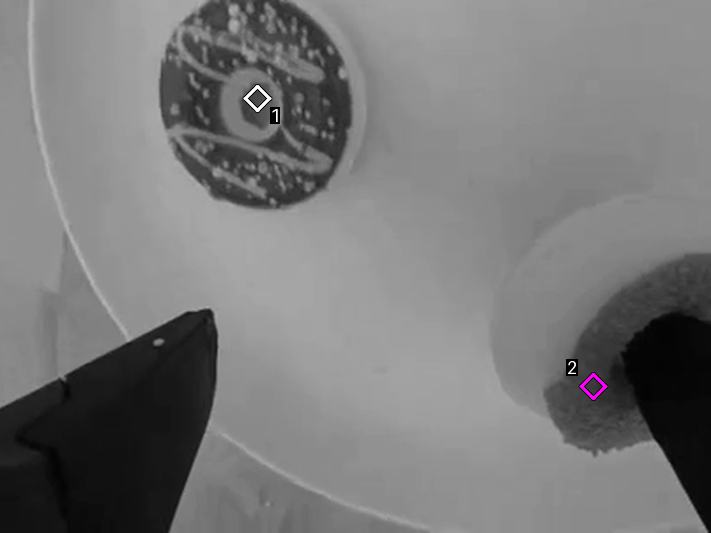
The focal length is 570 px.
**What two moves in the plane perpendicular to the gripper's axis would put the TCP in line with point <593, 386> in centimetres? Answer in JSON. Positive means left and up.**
{"left_cm": -2.9, "up_cm": -0.5}

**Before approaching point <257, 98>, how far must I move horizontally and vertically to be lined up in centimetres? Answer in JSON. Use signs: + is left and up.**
{"left_cm": 3.3, "up_cm": 3.8}

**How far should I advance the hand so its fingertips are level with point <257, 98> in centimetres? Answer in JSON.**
{"answer_cm": 2.8}

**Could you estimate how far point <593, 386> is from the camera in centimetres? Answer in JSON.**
{"answer_cm": 9.8}

